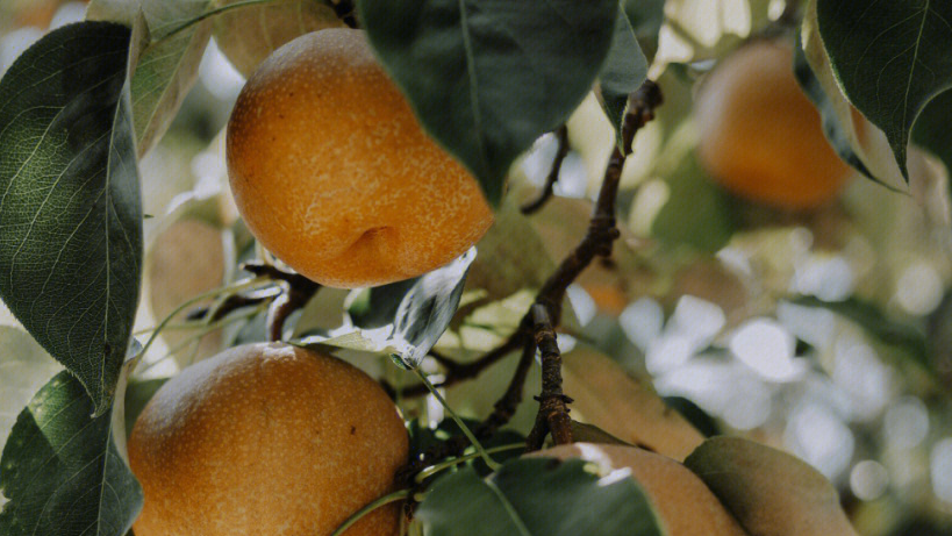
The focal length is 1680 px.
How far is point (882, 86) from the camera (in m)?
0.438
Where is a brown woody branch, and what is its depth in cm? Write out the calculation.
Location: (553, 302)
Edges: (455, 454), (651, 84)
Size in pixels = √((651 - 455)² + (454 - 84)²) = 419 px
Actual size ≈ 13.5 cm
Distance from the camera = focal length · actual size / size in pixels = 1680 · 13.5 / 419 = 54.1 cm
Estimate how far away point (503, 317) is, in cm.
59.1
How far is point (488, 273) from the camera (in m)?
0.587
